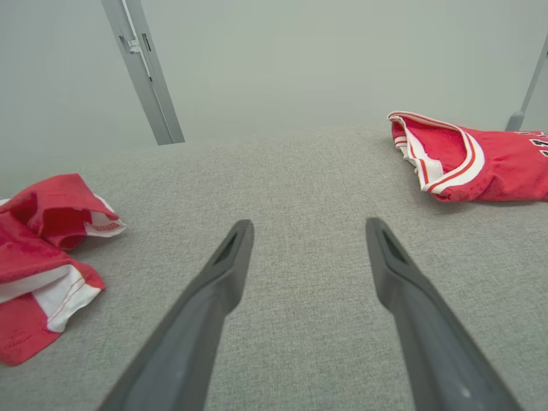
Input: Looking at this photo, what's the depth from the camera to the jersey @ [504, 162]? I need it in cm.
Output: 25.1 cm
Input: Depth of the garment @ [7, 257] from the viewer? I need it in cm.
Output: 21.2 cm
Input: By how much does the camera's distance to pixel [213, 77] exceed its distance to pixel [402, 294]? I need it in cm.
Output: 60.9 cm
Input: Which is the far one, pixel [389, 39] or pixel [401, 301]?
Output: Pixel [389, 39]
